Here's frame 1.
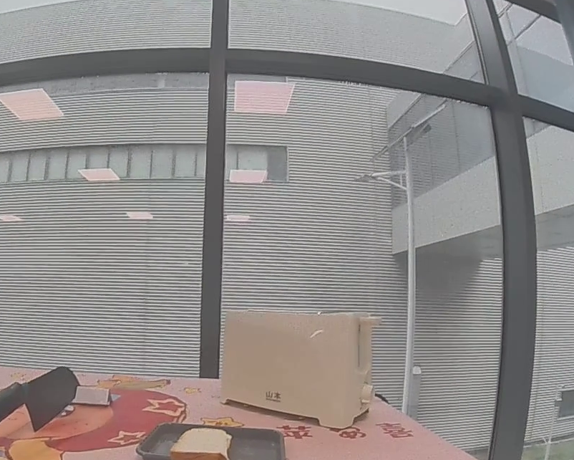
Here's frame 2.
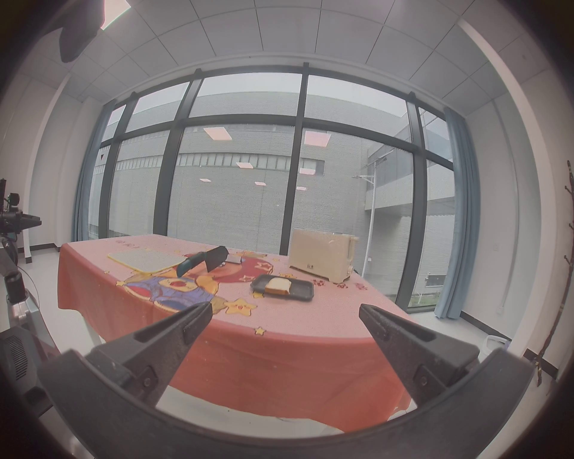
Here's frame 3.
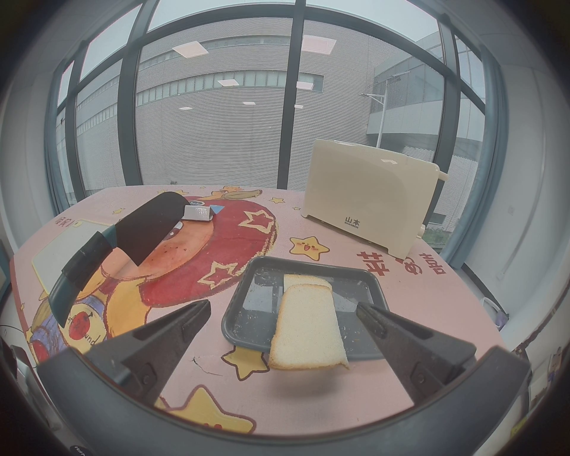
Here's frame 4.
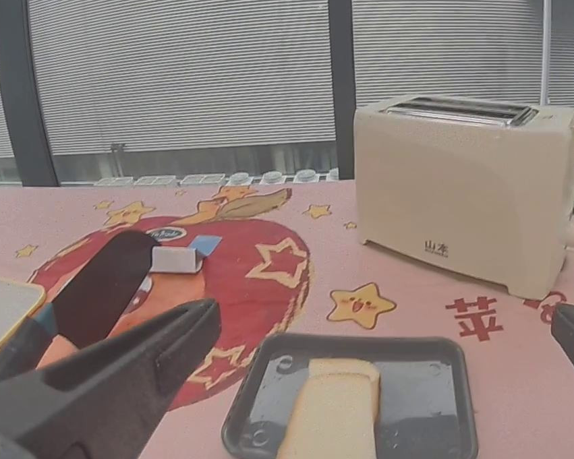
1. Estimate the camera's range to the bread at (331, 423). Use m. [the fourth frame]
0.21 metres
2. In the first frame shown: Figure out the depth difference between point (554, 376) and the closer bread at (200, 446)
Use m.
1.44 metres
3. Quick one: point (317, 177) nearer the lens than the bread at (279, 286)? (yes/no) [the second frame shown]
no
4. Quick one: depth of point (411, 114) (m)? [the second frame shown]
1.36 metres
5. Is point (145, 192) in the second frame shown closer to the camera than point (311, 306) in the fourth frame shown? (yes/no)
no
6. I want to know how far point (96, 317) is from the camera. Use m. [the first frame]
1.45 metres
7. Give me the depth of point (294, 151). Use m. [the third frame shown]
1.07 metres
